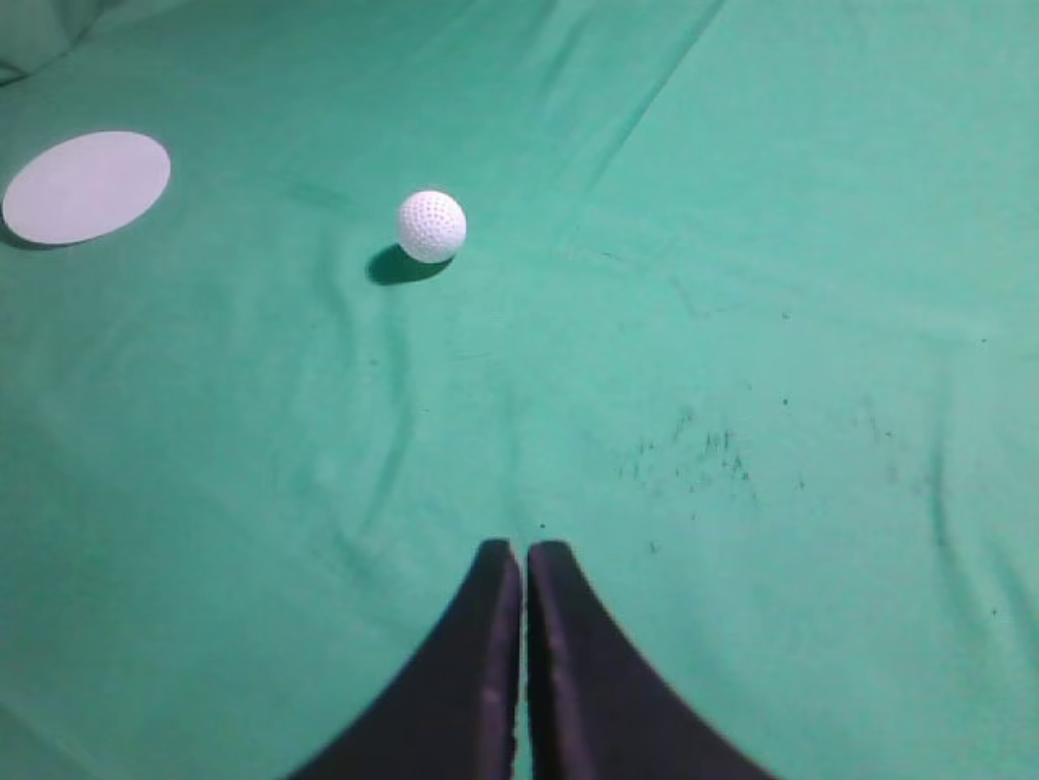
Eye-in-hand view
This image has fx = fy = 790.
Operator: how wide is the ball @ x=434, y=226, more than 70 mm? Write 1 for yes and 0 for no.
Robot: 0
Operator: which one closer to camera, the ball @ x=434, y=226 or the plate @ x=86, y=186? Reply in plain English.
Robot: Comparing how far the ball @ x=434, y=226 and the plate @ x=86, y=186 are from the camera, the nearer is the ball.
